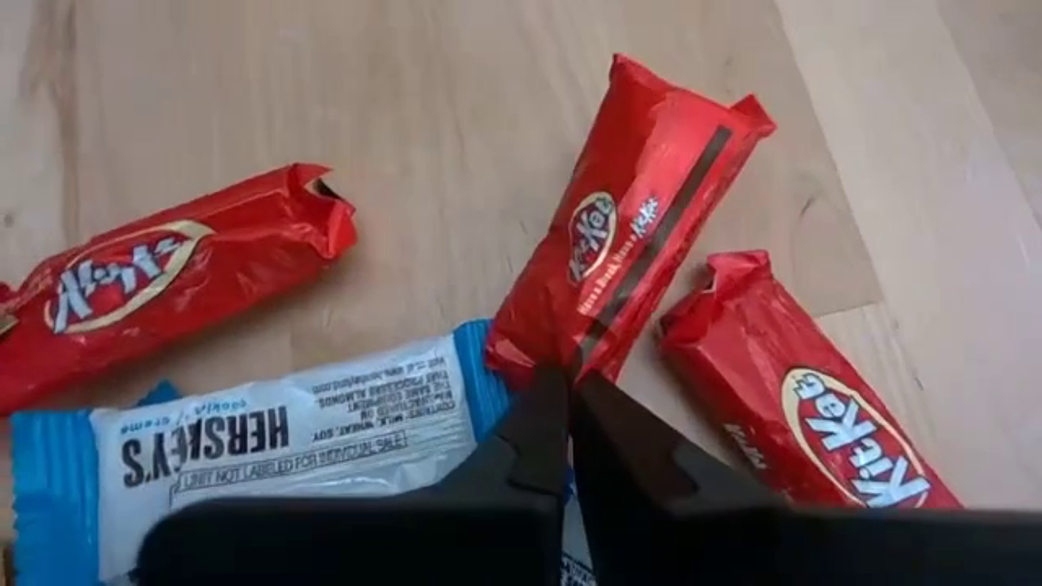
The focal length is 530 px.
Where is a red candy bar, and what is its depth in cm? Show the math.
Pixel: (772, 380)
Edge pixels: (743, 452), (853, 367)
Size in pixels = sqrt((853 - 743)^2 + (452 - 367)^2) = 139 px
True size: about 3.0 cm
Distance from the camera = focal length * true size / size in pixels = 530 * 3.0 / 139 = 11.4 cm
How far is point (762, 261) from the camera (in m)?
0.118
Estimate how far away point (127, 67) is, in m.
0.132
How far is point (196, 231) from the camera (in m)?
0.104
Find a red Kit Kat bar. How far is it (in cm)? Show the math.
Pixel: (671, 140)
Edge pixels: (568, 366), (694, 92)
Size in pixels = sqrt((694 - 568)^2 + (366 - 92)^2) = 302 px
True size: about 5.8 cm
Distance from the camera = focal length * true size / size in pixels = 530 * 5.8 / 302 = 10.2 cm
